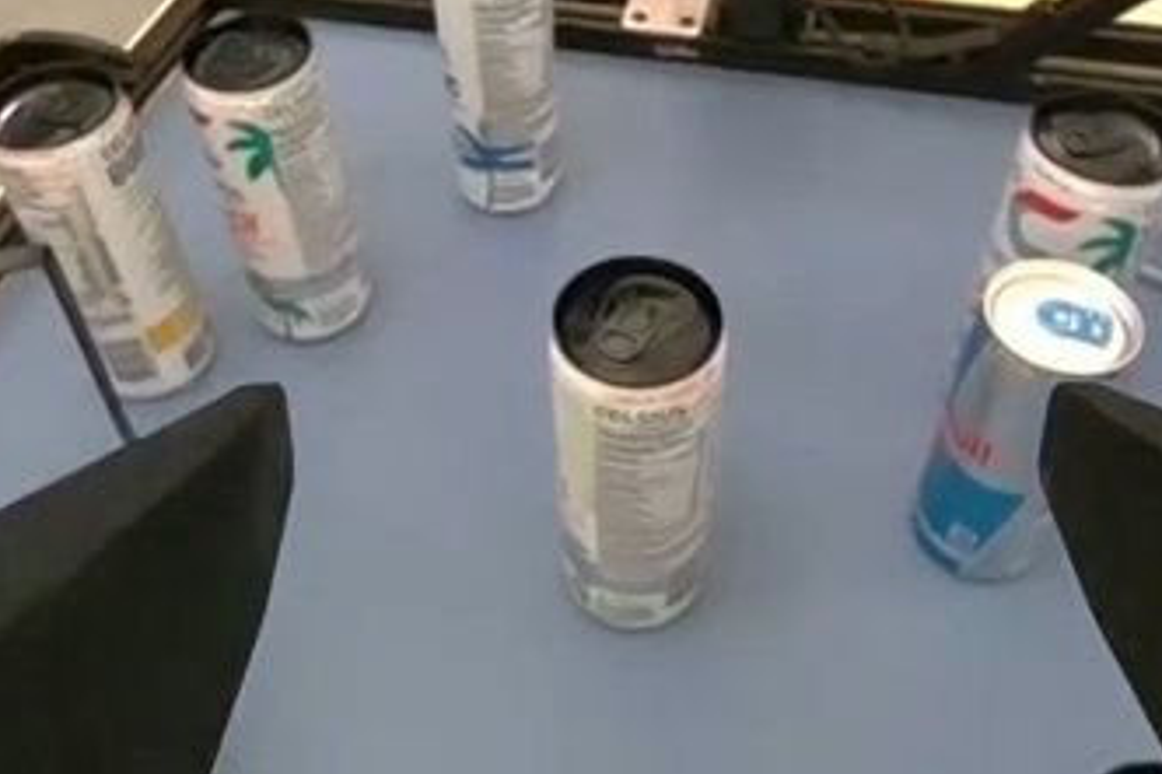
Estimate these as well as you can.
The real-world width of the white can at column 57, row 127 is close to 4.8 cm.
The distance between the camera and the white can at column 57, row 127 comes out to 43.8 cm.
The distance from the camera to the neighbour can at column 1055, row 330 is 37.2 cm.
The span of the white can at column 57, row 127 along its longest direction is 15.6 cm.
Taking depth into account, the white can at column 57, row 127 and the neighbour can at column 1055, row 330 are 37.1 cm apart.
